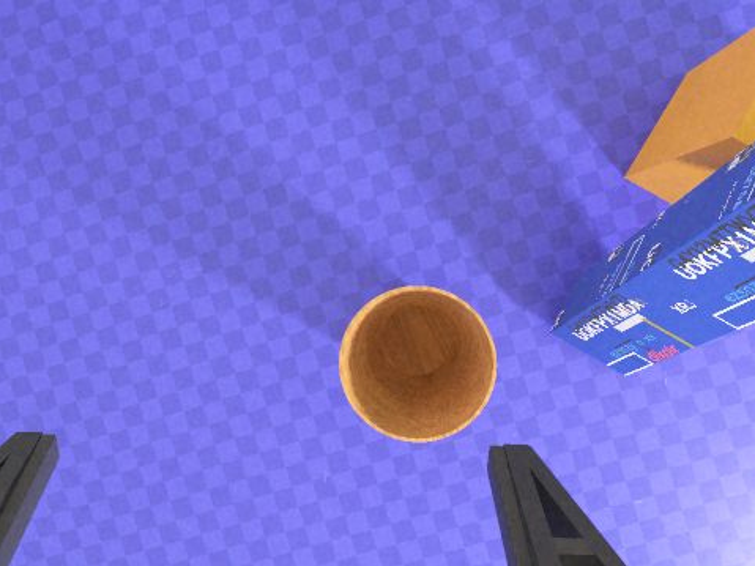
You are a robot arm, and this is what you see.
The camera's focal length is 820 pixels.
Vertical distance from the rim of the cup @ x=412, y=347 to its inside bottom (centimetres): 13.1 cm
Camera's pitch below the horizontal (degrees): 87°
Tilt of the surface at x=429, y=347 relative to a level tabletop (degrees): 0°
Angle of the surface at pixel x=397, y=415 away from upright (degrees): 7°
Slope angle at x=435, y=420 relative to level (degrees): 84°
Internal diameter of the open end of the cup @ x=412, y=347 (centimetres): 8.2 cm
